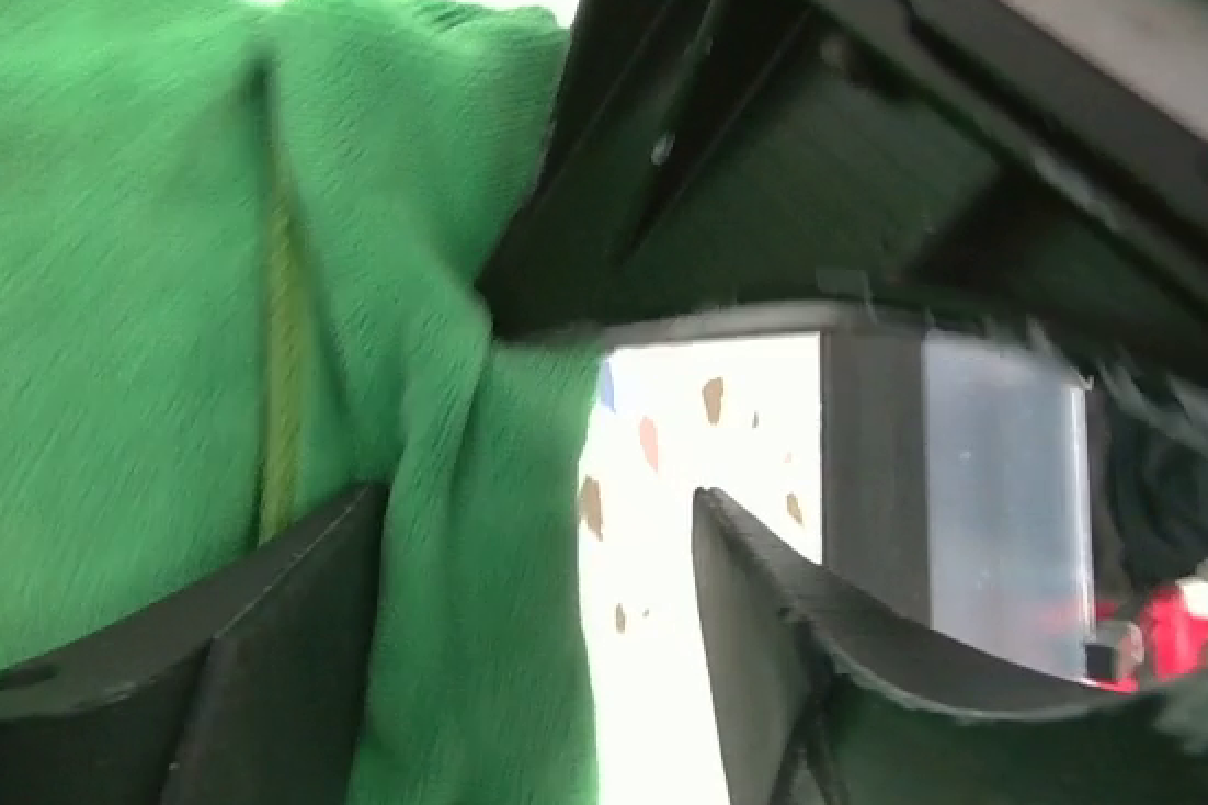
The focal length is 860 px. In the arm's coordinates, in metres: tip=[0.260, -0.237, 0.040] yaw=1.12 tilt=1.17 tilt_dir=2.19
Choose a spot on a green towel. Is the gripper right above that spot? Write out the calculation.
Green towel: at (71, 106)
Spot straight below the gripper: (536, 505)
Error right in the picture ≈ -0.067 m
Error up in the picture ≈ 0.059 m
Picture right, in the arm's axes = (cos(yaw), sin(yaw)) = (cos(1.12), sin(1.12)) = (0.436, 0.900)
Picture up, in the arm's axes = (-sin(yaw), cos(yaw)) = (-0.900, 0.436)
Move = error right · picture right + error up · picture up = -0.067 · (0.436, 0.900) + 0.059 · (-0.900, 0.436) = (-0.082, -0.035) m
Target = tip + move = (0.260, -0.237) + (-0.082, -0.035) = (0.178, -0.272) m
Distance to move = √((-0.082)² + (-0.035)²) = 0.089 m
Lined up (within 0.02 m)? 0.089 ≥ 0.02, so no
